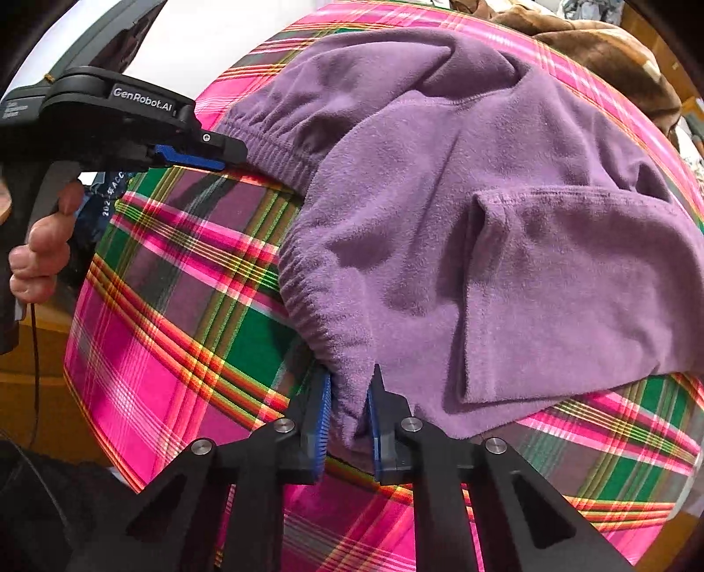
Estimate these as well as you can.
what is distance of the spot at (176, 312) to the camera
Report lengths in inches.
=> 6.0 inches.
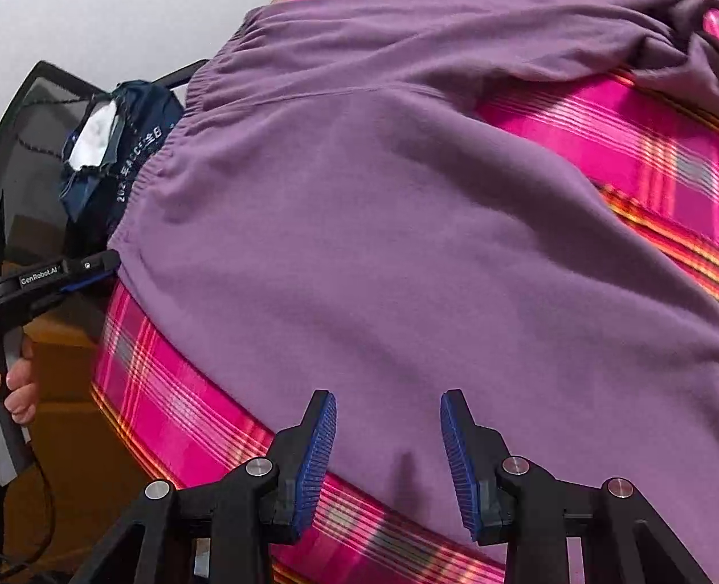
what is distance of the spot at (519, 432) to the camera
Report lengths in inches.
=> 5.8 inches.
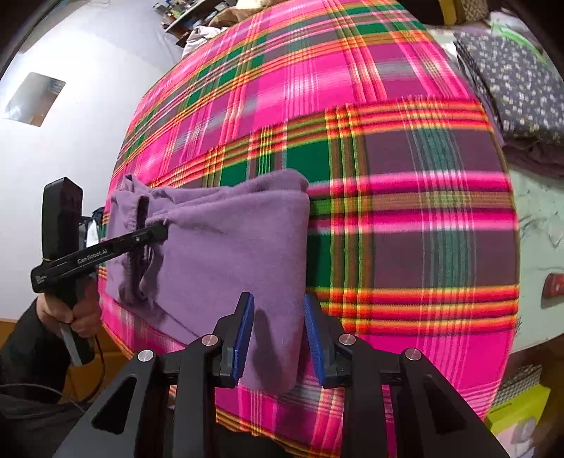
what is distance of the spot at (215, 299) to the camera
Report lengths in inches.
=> 6.5 inches.
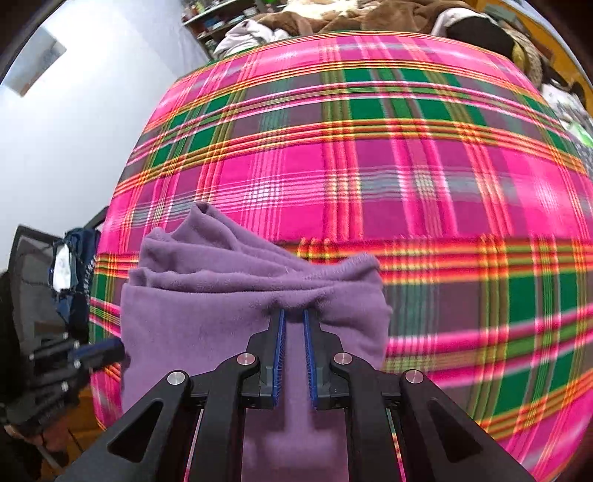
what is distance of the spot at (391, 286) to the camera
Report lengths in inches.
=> 5.8 inches.
